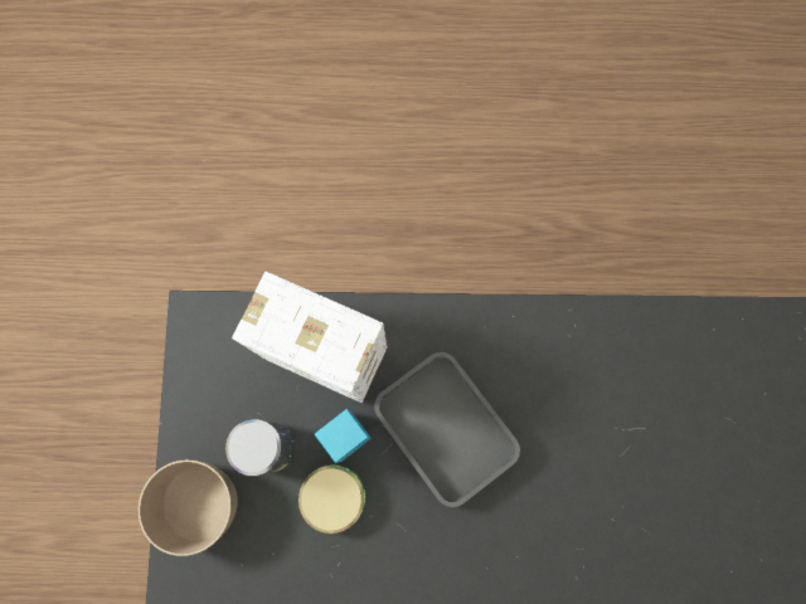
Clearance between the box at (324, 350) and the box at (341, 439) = 0.018 m
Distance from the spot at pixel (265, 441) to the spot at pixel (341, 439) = 0.093 m
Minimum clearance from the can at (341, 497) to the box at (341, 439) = 0.006 m
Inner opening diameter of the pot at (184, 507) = 0.110 m
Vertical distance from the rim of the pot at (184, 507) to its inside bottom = 0.069 m
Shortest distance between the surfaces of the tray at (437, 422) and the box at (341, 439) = 0.024 m
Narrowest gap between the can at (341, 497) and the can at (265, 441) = 0.033 m
